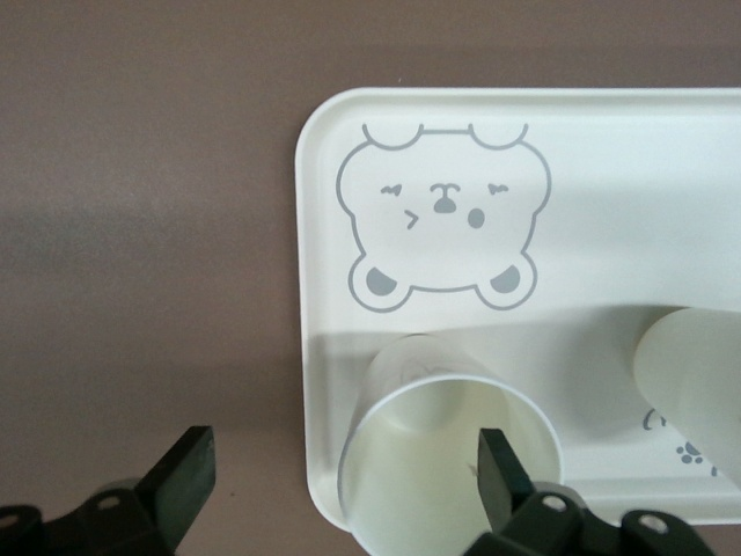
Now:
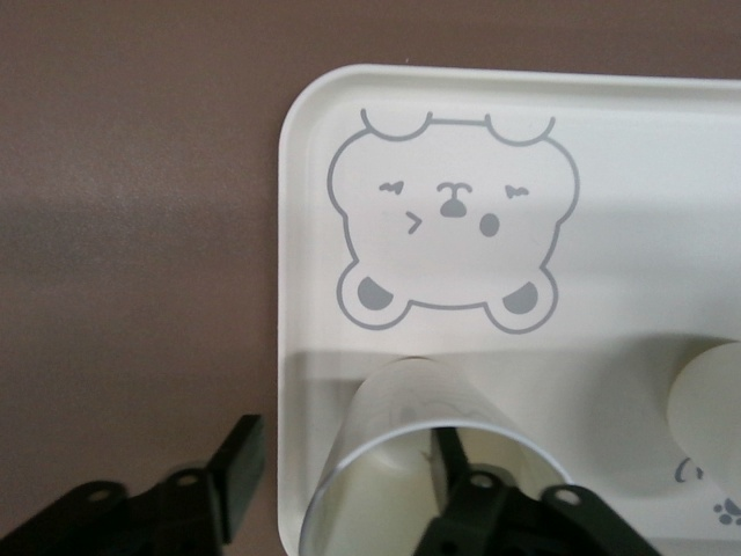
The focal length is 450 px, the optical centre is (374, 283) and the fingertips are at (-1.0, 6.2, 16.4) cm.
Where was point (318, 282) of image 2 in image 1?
[332, 274]
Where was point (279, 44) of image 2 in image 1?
[290, 71]
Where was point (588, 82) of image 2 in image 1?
[554, 94]
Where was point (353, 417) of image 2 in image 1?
[369, 386]
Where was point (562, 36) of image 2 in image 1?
[530, 55]
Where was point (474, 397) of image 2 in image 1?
[470, 364]
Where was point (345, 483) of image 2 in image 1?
[367, 443]
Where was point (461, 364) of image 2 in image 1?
[457, 338]
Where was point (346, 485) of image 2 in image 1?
[368, 445]
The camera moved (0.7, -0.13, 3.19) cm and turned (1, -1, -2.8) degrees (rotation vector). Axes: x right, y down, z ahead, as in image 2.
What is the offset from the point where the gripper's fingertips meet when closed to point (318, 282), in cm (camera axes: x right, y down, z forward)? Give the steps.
In image 1: (332, 274)
Lens distortion: small
With the camera's turn undone = (332, 274) rotated by (-1, 1, 2.8) degrees = (340, 280)
Parallax in x = 340 - 318 = 22 px
Pixels from centre = 340 - 374 = -34 px
Depth = (focal length · move right - pixels from centre · move ahead) / parallax = (450 · 0.7 - (-34) · 3.19) / 22 = (315 - (-108.46)) / 22 = 423.46 / 22 = 19.2 cm
Right of the camera = (x - centre x) · depth / focal length = (318 - 374) · 19.2 / 450 = -2.4 cm
Down from the camera = (y - centre y) · depth / focal length = (282 - 283) · 19.2 / 450 = 0.0 cm
From the fingertips = (right, down, depth) - fingertips = (-2.4, 0.0, 19.2) - (-1.0, 6.2, 16.4) = (-1.4, -6.2, 2.8) cm
Would the fingertips close on that exact spot? no
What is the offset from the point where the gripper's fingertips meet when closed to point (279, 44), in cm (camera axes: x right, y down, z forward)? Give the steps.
In image 1: (290, 71)
Lens distortion: small
With the camera's turn undone = (290, 71) rotated by (-1, 1, 2.8) degrees = (309, 78)
Parallax in y = 78 - 44 = 34 px
Pixels from centre = 78 - 283 = -205 px
Depth = (focal length · move down - pixels from centre · move ahead) / parallax = (450 · (-0.13) - (-205) · 3.19) / 34 = (-58.5 - (-653.95)) / 34 = 595.45 / 34 = 17.5 cm
Right of the camera = (x - centre x) · depth / focal length = (279 - 374) · 17.5 / 450 = -3.7 cm
Down from the camera = (y - centre y) · depth / focal length = (44 - 283) · 17.5 / 450 = -9.3 cm
From the fingertips = (right, down, depth) - fingertips = (-3.7, -9.3, 17.5) - (-1.0, 6.2, 16.4) = (-2.7, -15.5, 1.1) cm
Would the fingertips close on that exact spot? no
